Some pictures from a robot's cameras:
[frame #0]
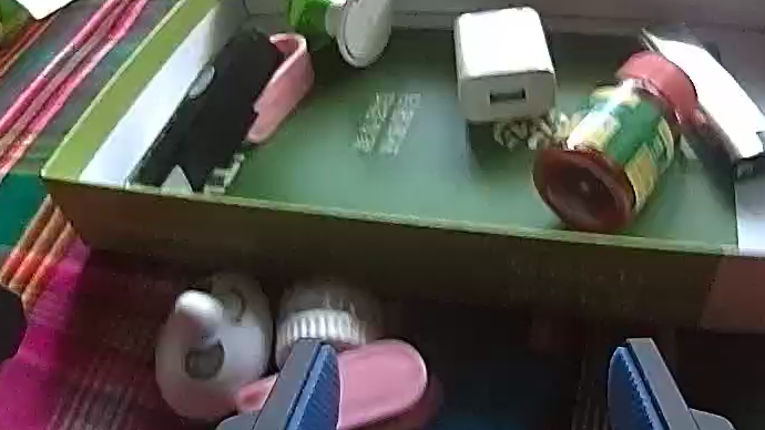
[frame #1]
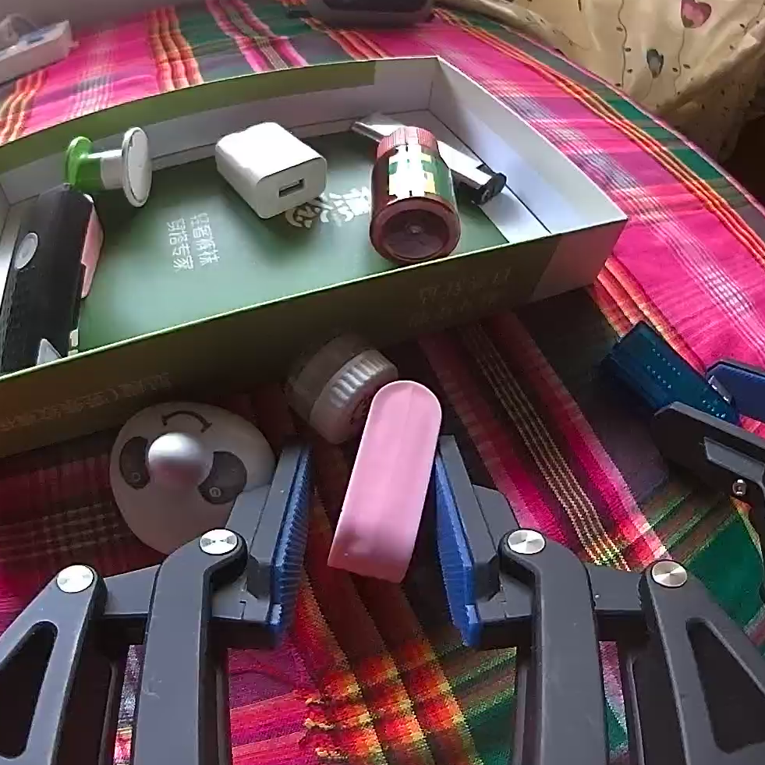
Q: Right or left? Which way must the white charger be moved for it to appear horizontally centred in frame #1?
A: right
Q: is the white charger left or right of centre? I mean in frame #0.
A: right
